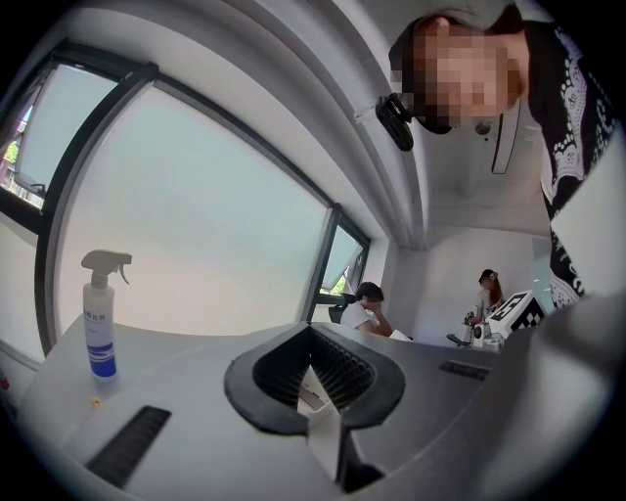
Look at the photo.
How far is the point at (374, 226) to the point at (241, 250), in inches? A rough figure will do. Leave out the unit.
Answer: 53
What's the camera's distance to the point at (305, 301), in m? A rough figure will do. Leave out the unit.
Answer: 1.19
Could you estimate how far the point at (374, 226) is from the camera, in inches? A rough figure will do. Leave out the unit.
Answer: 61
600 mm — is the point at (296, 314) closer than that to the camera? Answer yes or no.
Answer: no
